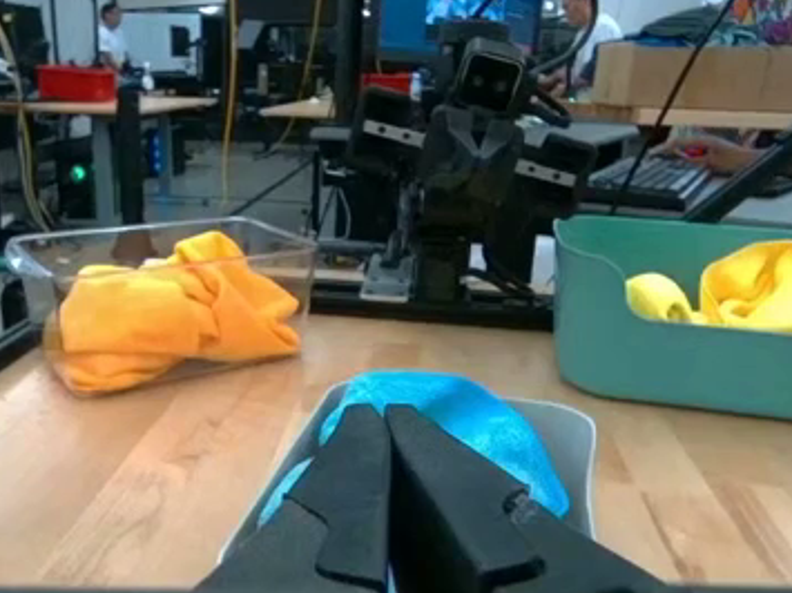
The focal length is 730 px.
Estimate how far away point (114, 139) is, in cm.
450.6
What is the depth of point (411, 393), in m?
0.369
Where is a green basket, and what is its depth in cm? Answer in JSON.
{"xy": [759, 373], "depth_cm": 51.8}
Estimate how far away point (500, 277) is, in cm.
79.1
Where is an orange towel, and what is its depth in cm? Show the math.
Pixel: (168, 310)
Opposite edges: (47, 336), (278, 286)
Size in pixels = sqrt((278 - 47)**2 + (336 - 286)**2) = 236 px
Actual size ~ 19.5 cm
Depth = focal length * actual size / size in pixels = 730 * 19.5 / 236 = 60.3 cm
